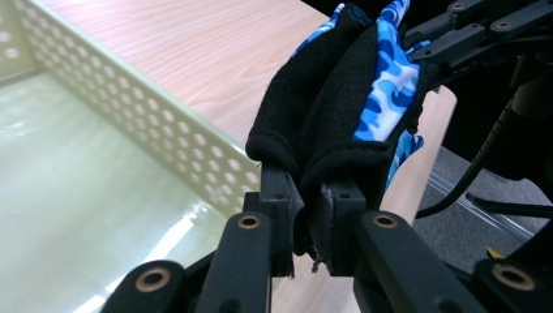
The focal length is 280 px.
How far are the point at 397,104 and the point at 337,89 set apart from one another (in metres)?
0.02

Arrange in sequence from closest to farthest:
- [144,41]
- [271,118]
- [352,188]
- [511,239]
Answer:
[352,188], [271,118], [144,41], [511,239]

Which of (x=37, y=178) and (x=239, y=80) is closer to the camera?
(x=37, y=178)

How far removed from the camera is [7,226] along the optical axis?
19.3 cm

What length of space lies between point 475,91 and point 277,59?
1.10 meters

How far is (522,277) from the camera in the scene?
54 mm

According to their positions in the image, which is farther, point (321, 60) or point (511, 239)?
point (511, 239)

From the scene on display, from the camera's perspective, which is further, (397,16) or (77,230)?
(77,230)

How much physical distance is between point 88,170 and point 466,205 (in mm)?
1521

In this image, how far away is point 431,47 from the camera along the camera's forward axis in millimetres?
140

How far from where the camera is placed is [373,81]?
0.09 metres

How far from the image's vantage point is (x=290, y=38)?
17.88 inches

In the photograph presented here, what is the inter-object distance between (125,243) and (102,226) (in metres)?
0.02

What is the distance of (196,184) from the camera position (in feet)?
0.77

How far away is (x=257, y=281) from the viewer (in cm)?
5.2

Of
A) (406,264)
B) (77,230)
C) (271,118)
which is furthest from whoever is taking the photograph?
(77,230)

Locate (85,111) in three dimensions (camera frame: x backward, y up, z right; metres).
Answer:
(-0.264, 0.042, -0.180)

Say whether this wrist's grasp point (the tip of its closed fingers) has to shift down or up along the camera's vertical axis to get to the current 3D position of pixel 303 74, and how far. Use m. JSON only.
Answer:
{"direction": "up", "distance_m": 0.041}

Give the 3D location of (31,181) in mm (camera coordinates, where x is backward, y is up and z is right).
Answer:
(-214, -19, -187)

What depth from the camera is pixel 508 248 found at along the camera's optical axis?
1.23 m

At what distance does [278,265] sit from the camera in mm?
79

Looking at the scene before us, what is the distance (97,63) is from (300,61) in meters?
0.18

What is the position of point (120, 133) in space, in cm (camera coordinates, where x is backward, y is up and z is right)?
(-25.9, 2.1, -14.4)

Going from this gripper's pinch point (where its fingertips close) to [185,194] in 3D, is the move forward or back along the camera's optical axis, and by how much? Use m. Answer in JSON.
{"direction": "forward", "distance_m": 0.127}

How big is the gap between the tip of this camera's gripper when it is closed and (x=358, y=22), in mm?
75

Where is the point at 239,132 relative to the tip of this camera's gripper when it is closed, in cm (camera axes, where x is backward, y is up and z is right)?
(-18.9, 3.3, -4.9)
